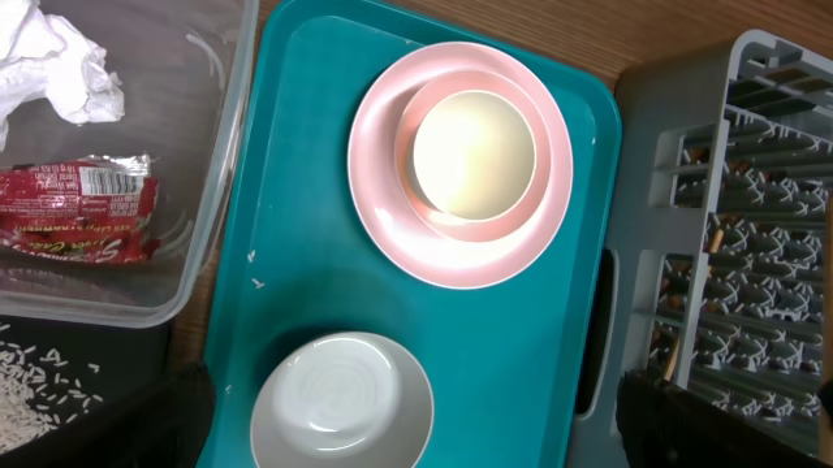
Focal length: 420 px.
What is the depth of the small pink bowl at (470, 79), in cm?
29.7
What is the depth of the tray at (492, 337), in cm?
34.2
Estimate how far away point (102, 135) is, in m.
0.259
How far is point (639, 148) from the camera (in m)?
0.357
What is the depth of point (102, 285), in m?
0.239
